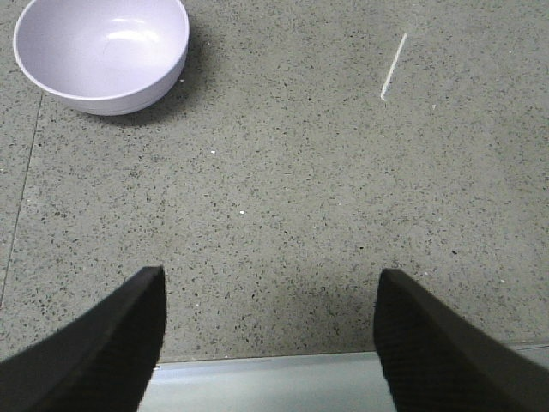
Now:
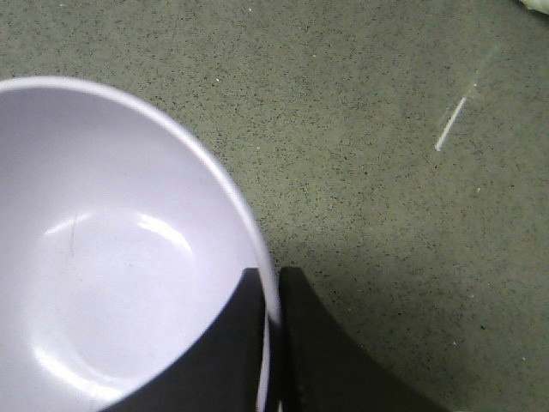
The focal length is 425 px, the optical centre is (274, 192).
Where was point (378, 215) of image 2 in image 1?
[328, 144]
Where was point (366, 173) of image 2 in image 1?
[310, 99]
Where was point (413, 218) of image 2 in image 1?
[367, 143]
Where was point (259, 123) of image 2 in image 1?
hidden
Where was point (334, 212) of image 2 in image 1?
[277, 144]
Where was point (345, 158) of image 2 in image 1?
[284, 84]
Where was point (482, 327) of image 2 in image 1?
[452, 251]
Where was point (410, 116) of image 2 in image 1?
[353, 35]
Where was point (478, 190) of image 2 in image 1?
[433, 107]
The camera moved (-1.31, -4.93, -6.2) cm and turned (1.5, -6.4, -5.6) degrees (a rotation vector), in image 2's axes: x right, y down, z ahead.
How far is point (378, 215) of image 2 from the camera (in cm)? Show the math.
In image 1: (328, 144)
Lens distortion: small
Without the rotation = (328, 144) rotated by (-1.5, 6.4, 5.6) degrees = (381, 162)
Parallax in y = 162 - 215 = -53 px
Pixels from centre = 162 - 192 = -30 px
Depth = (focal length · move down - pixels from centre · move ahead) / parallax = (425 · (-4.93) - (-30) · (-6.2)) / (-53) = (-2095.25 - 186) / (-53) = -2281.25 / (-53) = 43.0 cm
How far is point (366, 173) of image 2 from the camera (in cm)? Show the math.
In image 1: (310, 99)
Lens distortion: small
Without the rotation = (310, 99) rotated by (-1.5, 6.4, 5.6) degrees = (367, 115)
Parallax in y = 115 - 173 = -58 px
Pixels from centre = 115 - 192 = -77 px
Depth = (focal length · move down - pixels from centre · move ahead) / parallax = (425 · (-4.93) - (-77) · (-6.2)) / (-58) = (-2095.25 - 477.4) / (-58) = -2572.65 / (-58) = 44.4 cm
